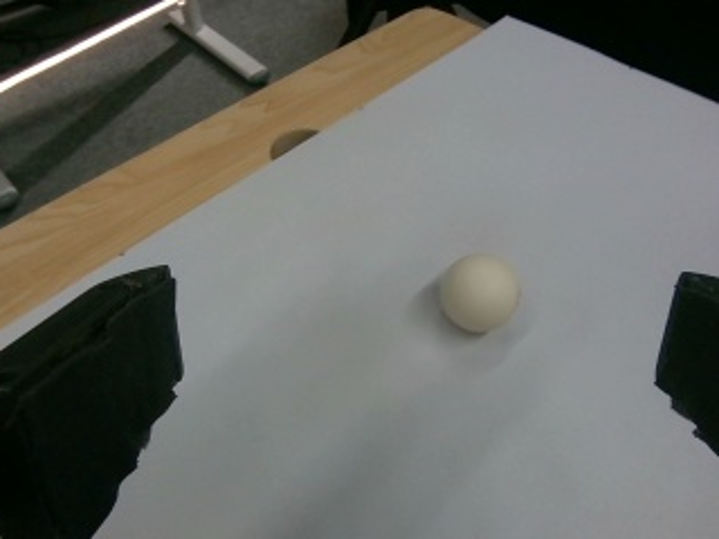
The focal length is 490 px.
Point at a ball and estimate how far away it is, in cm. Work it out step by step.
Position in the image: (479, 295)
Edges: (449, 321), (508, 262)
Span in pixels = √((508 − 449)² + (321 − 262)²) = 83 px
True span ≈ 4.1 cm
Depth = focal length × true span ÷ span in pixels = 490 × 4.1 ÷ 83 = 24.2 cm
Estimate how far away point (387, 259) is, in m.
0.288
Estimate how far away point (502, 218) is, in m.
0.309
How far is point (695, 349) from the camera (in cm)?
7.1
